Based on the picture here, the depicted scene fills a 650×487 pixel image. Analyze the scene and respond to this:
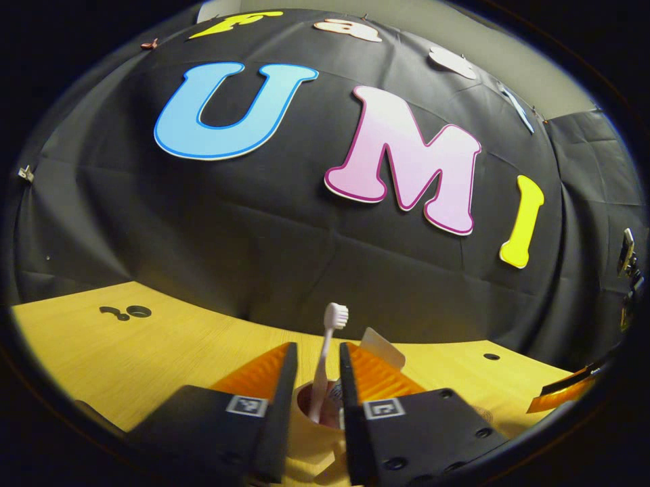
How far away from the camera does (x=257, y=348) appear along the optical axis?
335 mm

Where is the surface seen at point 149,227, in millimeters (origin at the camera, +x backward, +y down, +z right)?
(-357, -43, -382)

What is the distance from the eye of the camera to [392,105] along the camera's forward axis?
36.9 centimetres

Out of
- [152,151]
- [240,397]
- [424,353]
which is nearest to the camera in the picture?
[240,397]

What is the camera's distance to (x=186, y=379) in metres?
0.19

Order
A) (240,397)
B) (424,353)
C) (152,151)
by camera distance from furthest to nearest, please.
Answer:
(424,353), (152,151), (240,397)

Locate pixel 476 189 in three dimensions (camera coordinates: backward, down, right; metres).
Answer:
(-0.420, -0.154, 0.369)

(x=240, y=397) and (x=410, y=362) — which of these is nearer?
(x=240, y=397)

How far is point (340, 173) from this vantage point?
1.236 ft

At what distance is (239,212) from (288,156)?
0.15 meters

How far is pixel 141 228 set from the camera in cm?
35.3

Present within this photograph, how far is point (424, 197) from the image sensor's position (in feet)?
1.33

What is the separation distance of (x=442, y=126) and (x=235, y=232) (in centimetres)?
53.8

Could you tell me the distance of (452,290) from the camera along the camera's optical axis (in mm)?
455

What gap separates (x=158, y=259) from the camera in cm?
37.7

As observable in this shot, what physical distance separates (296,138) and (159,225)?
0.35 metres

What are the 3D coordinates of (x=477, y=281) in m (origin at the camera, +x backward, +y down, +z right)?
(-0.461, 0.109, 0.404)

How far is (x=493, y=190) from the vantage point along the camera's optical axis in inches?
16.86

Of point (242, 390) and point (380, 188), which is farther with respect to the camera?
point (380, 188)

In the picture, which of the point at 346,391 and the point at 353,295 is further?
the point at 353,295

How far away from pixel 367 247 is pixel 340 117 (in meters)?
0.30

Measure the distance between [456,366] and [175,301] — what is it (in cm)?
68.1

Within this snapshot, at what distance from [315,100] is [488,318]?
0.81 metres
